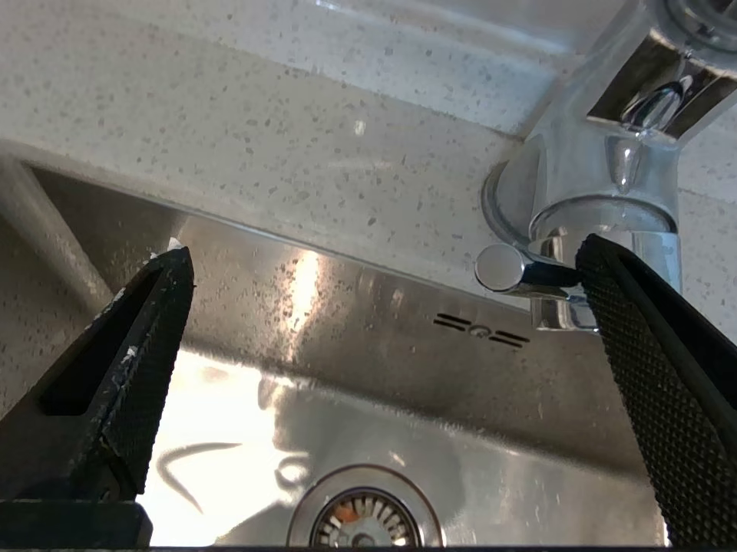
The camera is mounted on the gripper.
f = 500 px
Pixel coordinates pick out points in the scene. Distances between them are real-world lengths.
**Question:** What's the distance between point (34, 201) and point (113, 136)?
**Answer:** Around 5.5 centimetres.

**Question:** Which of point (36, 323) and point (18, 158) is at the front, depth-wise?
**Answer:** Point (18, 158).

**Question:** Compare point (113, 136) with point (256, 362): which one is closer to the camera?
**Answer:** Point (113, 136).

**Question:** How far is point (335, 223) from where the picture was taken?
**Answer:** Around 25.0 centimetres.

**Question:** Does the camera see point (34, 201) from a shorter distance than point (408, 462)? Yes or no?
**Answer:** Yes.

